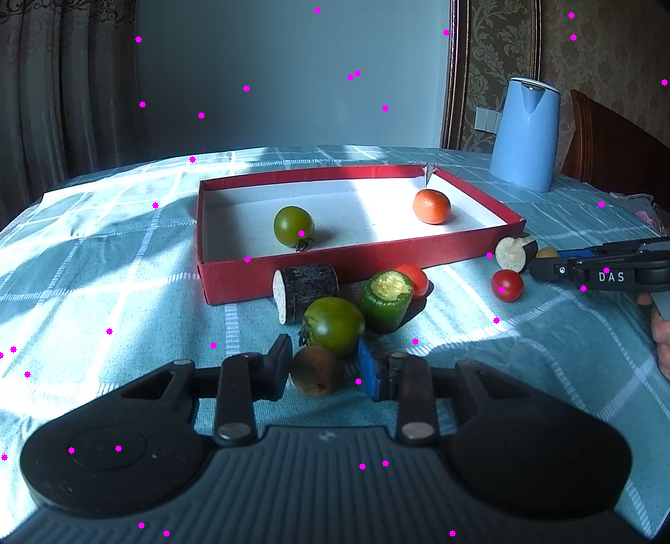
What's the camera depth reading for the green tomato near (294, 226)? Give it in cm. It's 25cm away.
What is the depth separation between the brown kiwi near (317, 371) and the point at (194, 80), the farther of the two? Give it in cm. That's about 82cm.
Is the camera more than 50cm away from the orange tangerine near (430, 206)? no
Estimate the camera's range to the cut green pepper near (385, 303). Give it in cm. Its depth is about 18cm.
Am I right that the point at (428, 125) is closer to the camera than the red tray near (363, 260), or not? no
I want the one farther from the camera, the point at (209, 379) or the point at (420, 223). It's the point at (420, 223).
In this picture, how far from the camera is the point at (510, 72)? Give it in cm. Close to 88cm.
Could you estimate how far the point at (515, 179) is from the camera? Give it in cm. Estimated at 55cm.
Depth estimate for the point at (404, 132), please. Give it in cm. It's about 111cm away.
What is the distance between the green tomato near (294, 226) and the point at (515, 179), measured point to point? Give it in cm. Estimated: 53cm.
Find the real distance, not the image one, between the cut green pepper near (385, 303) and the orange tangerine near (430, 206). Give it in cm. About 18cm apart.
